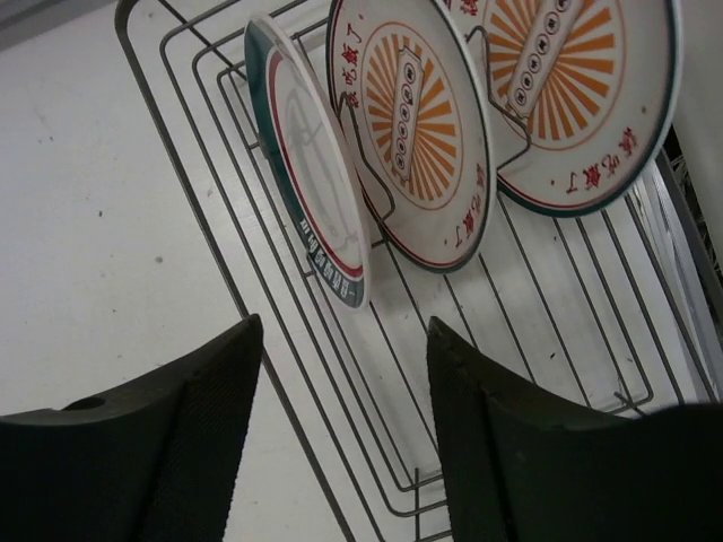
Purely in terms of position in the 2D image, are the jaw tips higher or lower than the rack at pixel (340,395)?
In the 2D image, the jaw tips appear higher than the rack at pixel (340,395).
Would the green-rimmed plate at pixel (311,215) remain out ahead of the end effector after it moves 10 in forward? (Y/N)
N
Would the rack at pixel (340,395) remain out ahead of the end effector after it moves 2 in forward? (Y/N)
Y
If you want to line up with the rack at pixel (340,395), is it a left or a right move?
Left, that's it.
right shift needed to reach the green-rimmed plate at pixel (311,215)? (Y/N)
N
